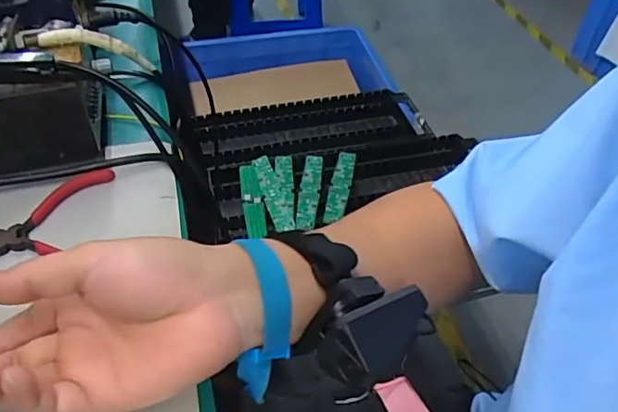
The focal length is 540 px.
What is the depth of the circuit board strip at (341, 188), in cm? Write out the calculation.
Edge pixels: (349, 152), (330, 223)
True size ~ 10.4 cm
Size in pixels = sqrt((349 - 330)**2 + (223 - 152)**2) = 73 px
Distance from the camera = focal length * true size / size in pixels = 540 * 10.4 / 73 = 76.9 cm
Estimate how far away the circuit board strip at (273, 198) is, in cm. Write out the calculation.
Edge pixels: (266, 156), (292, 230)
True size ~ 10.9 cm
Size in pixels = sqrt((292 - 266)**2 + (230 - 156)**2) = 78 px
Distance from the camera = focal length * true size / size in pixels = 540 * 10.9 / 78 = 75.5 cm
